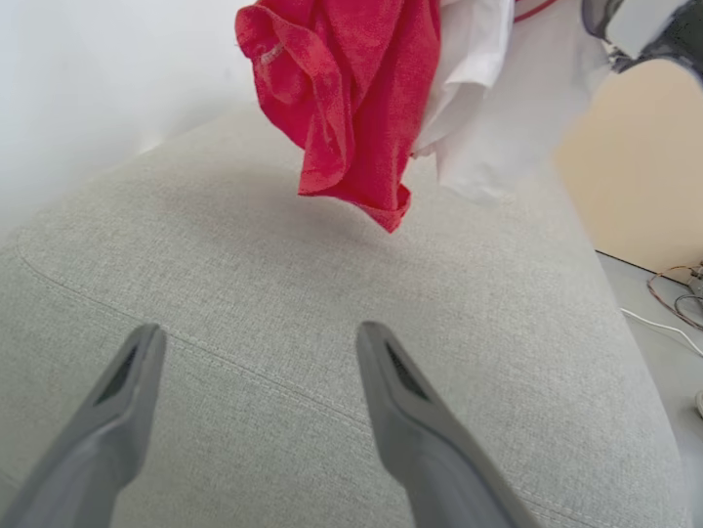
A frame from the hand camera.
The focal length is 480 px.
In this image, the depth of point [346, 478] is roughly 28 centimetres.
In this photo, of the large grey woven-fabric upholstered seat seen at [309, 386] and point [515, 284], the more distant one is point [515, 284].
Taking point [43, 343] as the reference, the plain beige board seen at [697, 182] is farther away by 111 centimetres.
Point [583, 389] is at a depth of 35 centimetres.
